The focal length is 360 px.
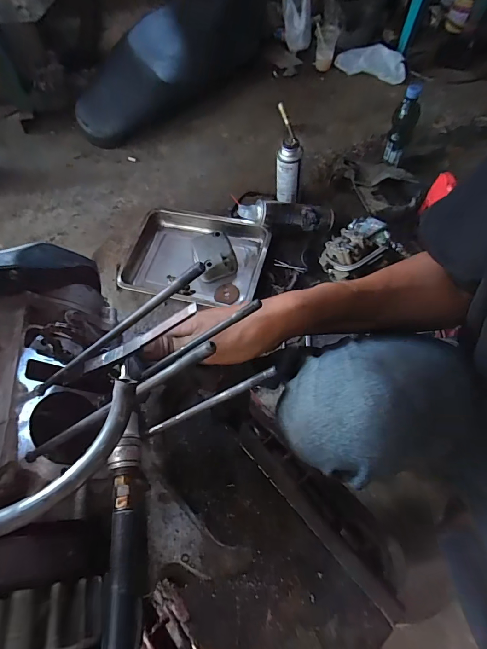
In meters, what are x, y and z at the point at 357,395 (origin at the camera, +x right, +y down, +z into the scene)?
(0.086, 0.053, 0.269)

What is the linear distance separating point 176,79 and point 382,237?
0.858m

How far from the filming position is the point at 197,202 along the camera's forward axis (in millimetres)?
1043

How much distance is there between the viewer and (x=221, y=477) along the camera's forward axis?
419 millimetres

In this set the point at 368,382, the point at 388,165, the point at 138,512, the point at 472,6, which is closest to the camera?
the point at 368,382

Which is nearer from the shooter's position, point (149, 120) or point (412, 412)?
point (412, 412)

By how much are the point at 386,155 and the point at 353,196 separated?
5.28 inches

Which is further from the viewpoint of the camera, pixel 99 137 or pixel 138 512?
pixel 99 137

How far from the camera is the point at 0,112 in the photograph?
1.262 meters

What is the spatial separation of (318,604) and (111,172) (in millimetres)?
1199

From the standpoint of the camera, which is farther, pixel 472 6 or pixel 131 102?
pixel 472 6

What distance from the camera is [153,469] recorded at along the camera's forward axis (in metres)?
0.316

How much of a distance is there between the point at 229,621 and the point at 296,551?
0.090 meters

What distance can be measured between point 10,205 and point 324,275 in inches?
36.89

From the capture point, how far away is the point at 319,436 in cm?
27.7

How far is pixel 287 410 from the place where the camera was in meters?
0.305

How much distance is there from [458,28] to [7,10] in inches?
60.99

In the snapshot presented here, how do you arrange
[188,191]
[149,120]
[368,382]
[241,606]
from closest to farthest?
[368,382] < [241,606] < [188,191] < [149,120]

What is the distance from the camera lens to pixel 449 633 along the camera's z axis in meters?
0.558

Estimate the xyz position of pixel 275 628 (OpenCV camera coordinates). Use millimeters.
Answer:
(30, 293, 346)

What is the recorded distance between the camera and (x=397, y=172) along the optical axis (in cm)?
94.5

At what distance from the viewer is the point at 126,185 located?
3.663 feet

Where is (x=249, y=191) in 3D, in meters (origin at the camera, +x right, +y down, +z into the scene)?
(0.018, -0.392, 1.060)
